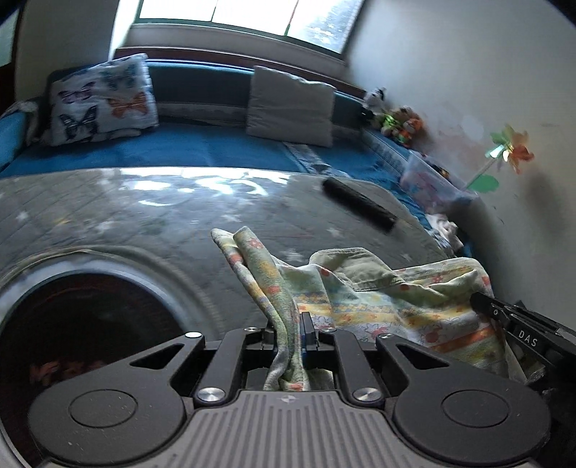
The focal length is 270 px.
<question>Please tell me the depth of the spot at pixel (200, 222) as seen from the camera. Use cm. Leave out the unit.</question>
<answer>33</answer>
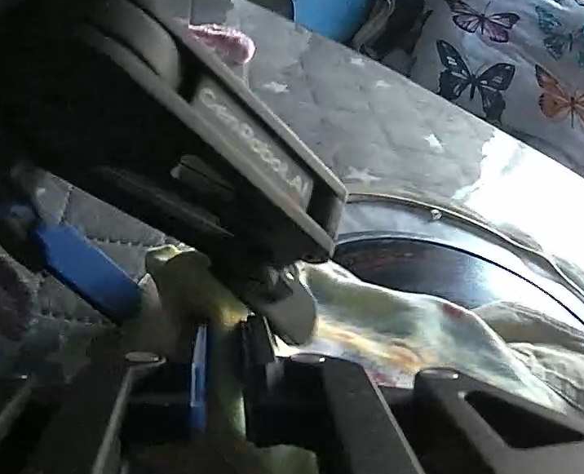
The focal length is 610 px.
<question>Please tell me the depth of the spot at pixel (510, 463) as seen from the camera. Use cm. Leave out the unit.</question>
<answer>7</answer>
